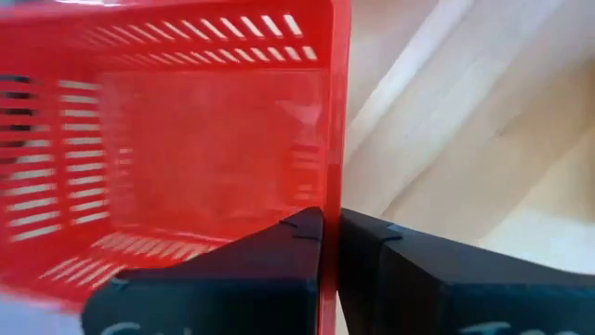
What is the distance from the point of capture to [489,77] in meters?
0.149

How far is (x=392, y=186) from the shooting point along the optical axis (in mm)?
162

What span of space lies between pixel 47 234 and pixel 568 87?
281 mm

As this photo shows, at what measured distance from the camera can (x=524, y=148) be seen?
0.152m

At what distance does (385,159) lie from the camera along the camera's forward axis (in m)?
0.161

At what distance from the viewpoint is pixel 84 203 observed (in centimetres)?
17.8

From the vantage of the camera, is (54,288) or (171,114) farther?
(171,114)

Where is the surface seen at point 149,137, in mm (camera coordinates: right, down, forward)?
(-91, -20, 181)

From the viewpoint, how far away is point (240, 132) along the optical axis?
17.1cm

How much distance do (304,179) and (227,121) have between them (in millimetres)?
55

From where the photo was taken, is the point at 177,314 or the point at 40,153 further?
the point at 40,153

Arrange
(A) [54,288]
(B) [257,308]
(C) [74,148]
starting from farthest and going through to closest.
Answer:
(C) [74,148]
(A) [54,288]
(B) [257,308]

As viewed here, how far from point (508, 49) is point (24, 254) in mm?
264

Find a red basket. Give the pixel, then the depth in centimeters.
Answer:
[186,140], 17.8 centimeters

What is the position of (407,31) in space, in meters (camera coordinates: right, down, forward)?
(0.054, -0.070, 0.150)

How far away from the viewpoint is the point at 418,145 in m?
0.158

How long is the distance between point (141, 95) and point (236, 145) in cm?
6.5

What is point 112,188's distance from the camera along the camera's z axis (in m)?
0.189
